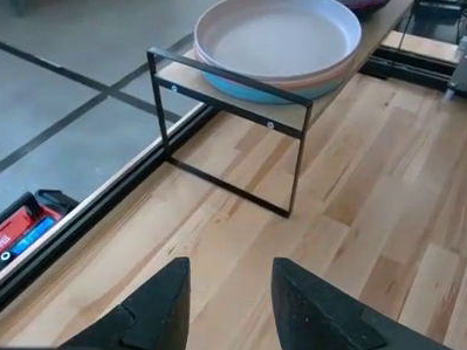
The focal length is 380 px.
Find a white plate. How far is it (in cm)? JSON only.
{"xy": [277, 38], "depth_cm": 44.9}
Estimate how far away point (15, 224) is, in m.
1.068
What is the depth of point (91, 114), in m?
2.108
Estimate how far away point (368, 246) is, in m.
0.457
